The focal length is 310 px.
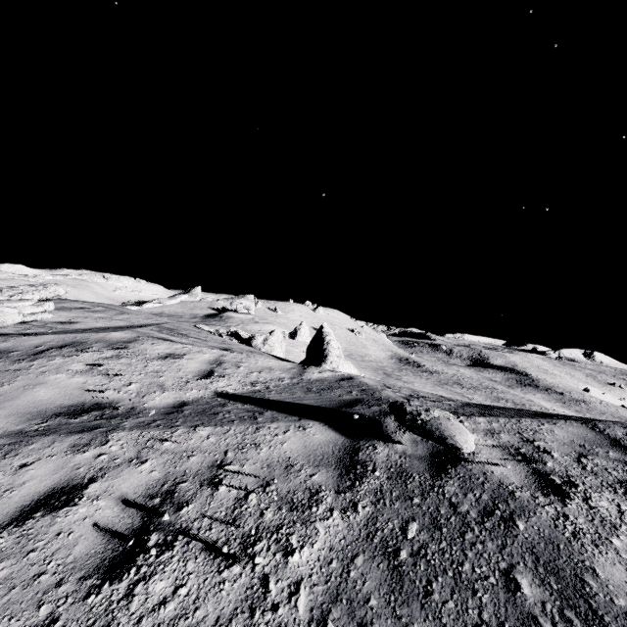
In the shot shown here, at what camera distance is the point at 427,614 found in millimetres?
2197

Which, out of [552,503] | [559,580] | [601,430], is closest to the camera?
[559,580]

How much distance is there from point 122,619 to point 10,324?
904 cm

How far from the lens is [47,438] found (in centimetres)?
381

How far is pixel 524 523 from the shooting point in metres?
2.85

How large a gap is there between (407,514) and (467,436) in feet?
4.06

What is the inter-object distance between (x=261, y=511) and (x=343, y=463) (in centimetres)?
111

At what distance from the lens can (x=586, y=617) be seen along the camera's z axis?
6.89 feet

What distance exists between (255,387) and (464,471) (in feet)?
13.9

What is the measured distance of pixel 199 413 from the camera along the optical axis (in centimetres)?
485

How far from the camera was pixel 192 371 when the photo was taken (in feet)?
21.6

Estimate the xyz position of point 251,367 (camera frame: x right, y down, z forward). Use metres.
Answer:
(-1.48, 1.30, 7.48)

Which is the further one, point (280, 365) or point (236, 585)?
point (280, 365)

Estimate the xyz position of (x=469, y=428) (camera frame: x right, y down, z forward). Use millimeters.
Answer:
(2268, 1671, 4551)

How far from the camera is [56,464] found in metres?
3.43

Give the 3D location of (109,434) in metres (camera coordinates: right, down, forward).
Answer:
(-2.58, 1.53, 3.96)

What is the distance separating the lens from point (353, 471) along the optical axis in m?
3.61

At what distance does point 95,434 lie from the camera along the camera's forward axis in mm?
3949

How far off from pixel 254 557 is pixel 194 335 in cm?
982

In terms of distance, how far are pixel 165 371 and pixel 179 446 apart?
287 cm

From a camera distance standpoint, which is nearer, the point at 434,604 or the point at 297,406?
the point at 434,604

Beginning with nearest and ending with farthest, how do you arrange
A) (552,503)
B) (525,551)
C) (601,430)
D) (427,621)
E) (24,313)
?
1. (427,621)
2. (525,551)
3. (552,503)
4. (601,430)
5. (24,313)

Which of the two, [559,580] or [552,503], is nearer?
[559,580]
